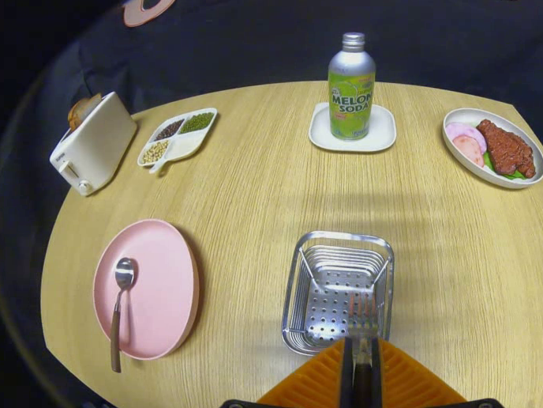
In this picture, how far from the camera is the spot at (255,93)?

0.575m

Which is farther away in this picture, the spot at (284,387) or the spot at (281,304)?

the spot at (281,304)

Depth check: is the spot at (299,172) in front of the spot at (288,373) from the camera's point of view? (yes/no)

no

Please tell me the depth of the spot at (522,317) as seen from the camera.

0.161m

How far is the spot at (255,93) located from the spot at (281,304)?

0.530m

